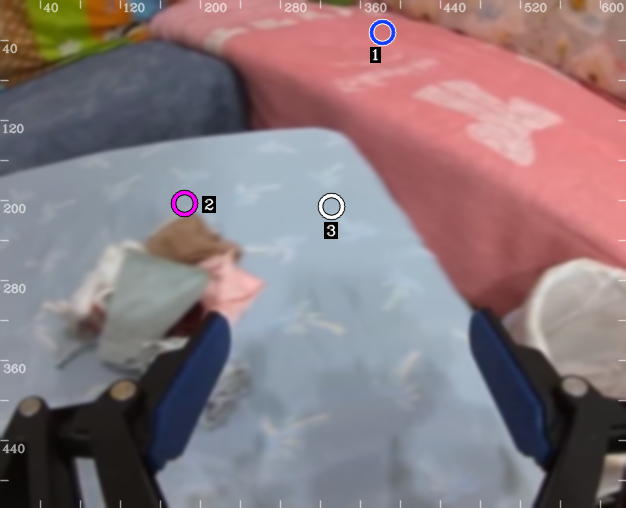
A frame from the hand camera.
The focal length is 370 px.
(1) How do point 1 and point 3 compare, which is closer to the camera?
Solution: That's point 3.
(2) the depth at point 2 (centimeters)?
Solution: Point 2 sits about 38.7 centimeters away.
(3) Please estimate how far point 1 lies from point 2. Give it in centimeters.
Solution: It comes to 69.6 centimeters.
